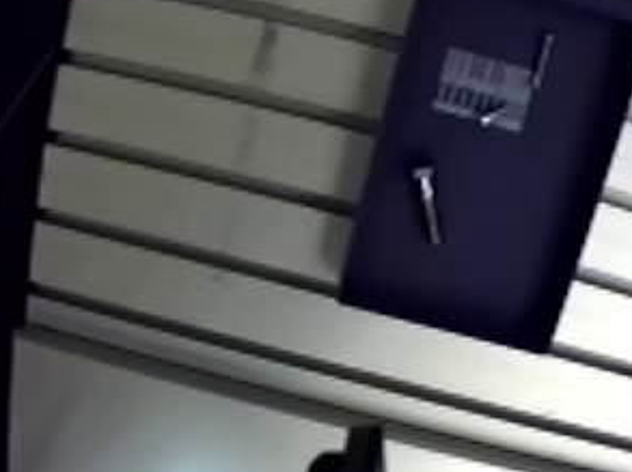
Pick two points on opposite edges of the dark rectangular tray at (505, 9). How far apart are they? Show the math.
Physical size: about 12.6 cm
Edges: (384, 117), (602, 179)
Apparent size = sqrt((602 - 384)^2 + (179 - 117)^2) = 227 px
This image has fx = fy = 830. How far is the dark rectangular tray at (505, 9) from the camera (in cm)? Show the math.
Distance from the camera = focal length * physical size / apparent size = 830 * 12.6 / 227 = 46.1 cm
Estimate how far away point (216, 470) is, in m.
0.519
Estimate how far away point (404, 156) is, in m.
0.455
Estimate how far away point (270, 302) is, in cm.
49.2
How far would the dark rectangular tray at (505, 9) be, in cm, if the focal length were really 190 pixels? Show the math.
Distance from the camera = focal length * physical size / apparent size = 190 * 12.6 / 227 = 10.5 cm
